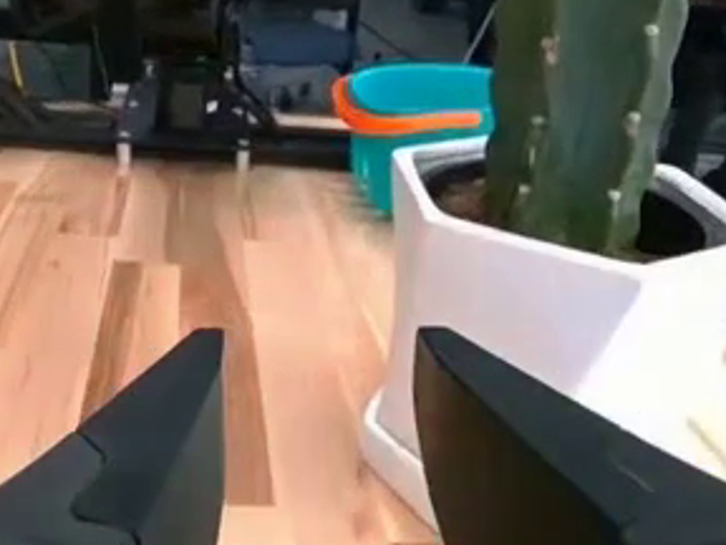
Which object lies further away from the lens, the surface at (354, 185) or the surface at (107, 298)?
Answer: the surface at (354, 185)
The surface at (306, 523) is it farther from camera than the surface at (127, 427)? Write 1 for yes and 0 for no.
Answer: 1
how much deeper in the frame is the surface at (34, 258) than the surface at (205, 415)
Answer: approximately 44cm
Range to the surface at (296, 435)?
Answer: approximately 40cm
